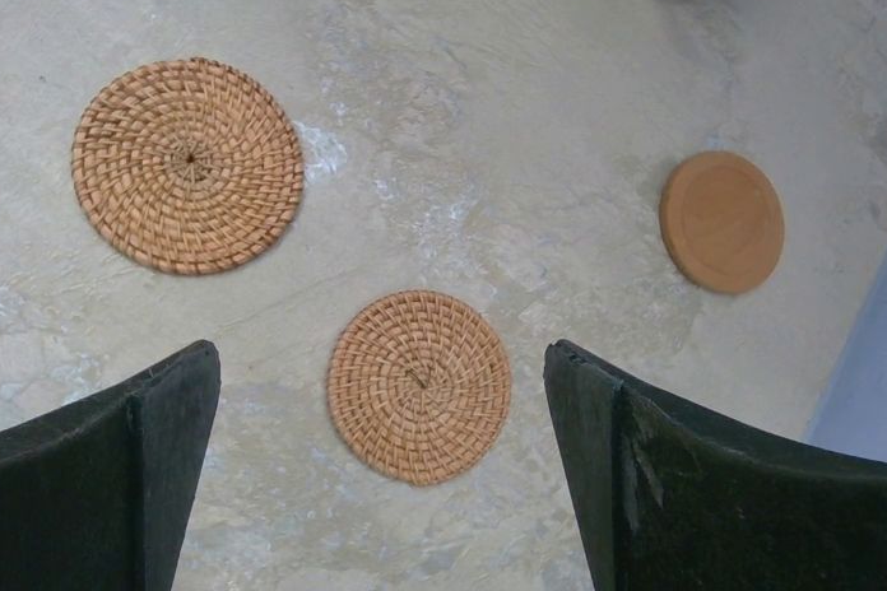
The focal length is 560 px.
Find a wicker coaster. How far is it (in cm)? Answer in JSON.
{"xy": [187, 152], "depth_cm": 26.8}
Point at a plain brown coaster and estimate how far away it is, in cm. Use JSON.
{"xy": [720, 209], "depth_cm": 34.1}
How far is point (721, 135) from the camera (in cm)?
35.4
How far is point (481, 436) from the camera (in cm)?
29.1
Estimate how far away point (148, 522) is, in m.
0.10
